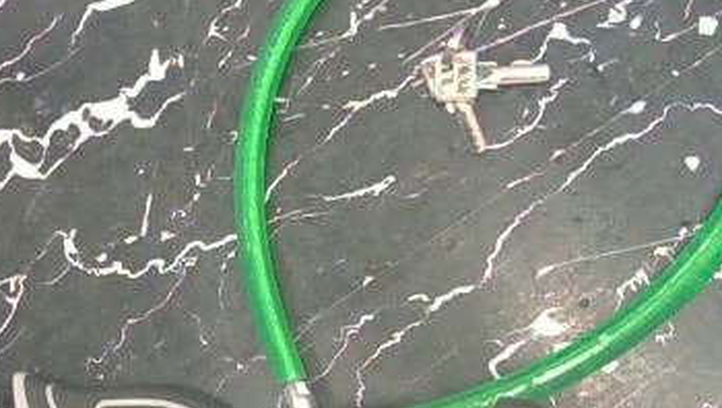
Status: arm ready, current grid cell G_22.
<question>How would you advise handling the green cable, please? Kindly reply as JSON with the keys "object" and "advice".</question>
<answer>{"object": "green cable", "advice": "Grip it firmly around its coated length and lift slowly, as it may spring or swing."}</answer>
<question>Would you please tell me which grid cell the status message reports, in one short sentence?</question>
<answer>The current grid cell is G_22.</answer>
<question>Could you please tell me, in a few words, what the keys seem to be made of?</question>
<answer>Silvery metal</answer>
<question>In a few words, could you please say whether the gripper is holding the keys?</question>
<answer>No, it isn't holding them</answer>
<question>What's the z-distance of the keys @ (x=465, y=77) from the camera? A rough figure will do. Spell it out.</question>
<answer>Thirty-four centimetres.</answer>
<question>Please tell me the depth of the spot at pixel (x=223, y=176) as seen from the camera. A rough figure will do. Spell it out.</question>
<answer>Thirty-six centimetres.</answer>
